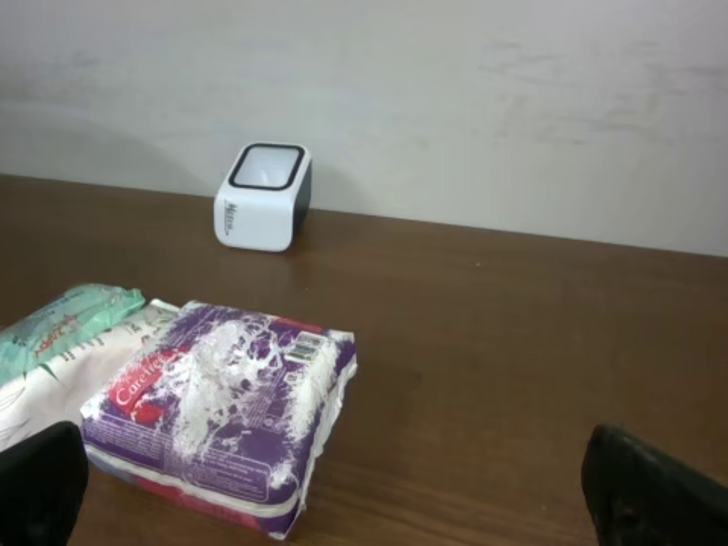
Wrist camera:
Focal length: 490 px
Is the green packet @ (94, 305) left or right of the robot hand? left
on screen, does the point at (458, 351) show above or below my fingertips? above
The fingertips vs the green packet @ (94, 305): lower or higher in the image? lower
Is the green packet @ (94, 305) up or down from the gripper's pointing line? down
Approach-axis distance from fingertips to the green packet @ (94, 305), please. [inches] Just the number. 10.0
